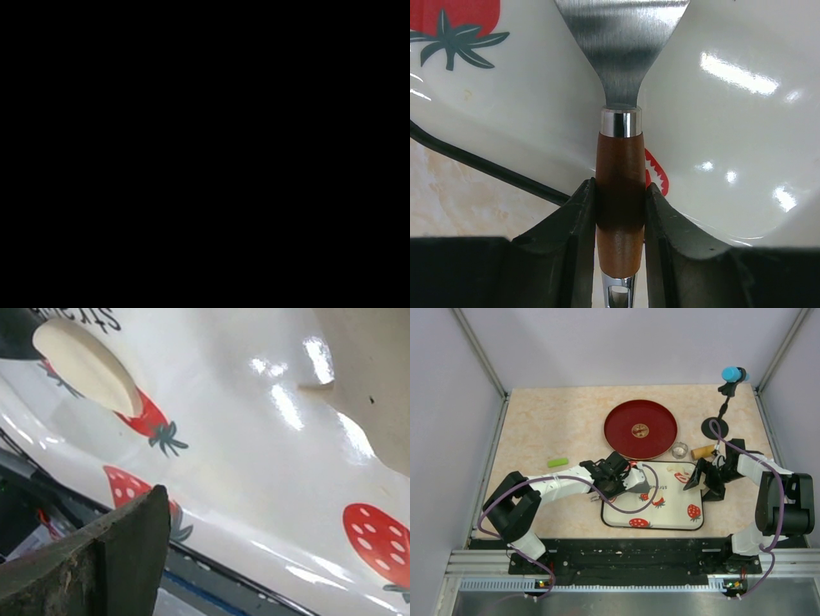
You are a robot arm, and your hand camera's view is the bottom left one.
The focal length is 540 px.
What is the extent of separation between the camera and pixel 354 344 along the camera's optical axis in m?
0.095

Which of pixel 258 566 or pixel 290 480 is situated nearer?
pixel 290 480

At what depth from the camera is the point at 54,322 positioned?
22.9 cm

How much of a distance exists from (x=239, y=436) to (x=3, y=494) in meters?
0.502

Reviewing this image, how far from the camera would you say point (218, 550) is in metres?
0.311

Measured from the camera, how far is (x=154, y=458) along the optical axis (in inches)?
11.03

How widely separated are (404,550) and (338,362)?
99 mm

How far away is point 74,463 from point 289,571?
0.188m

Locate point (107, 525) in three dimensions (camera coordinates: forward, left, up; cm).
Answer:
(11.9, 1.9, -1.3)

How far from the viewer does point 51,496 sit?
1.886ft

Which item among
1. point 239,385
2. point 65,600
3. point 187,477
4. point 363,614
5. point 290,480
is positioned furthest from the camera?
point 187,477

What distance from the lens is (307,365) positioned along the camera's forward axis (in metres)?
0.138

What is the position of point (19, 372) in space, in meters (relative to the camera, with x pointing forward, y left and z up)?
(0.326, 0.100, 0.051)

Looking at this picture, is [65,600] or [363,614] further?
[363,614]

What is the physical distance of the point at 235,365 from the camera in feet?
0.536

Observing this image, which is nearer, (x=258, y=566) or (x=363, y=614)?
(x=363, y=614)

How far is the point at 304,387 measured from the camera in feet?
0.477

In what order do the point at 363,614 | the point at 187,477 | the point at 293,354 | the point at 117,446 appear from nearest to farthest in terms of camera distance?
1. the point at 293,354
2. the point at 363,614
3. the point at 187,477
4. the point at 117,446

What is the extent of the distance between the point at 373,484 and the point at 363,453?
0.047 ft

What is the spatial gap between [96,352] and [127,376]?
1.4cm

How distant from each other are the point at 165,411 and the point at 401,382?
144 mm

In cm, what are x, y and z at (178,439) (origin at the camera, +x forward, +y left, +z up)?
(24.1, 1.0, 1.0)

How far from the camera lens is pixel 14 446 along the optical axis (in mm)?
476
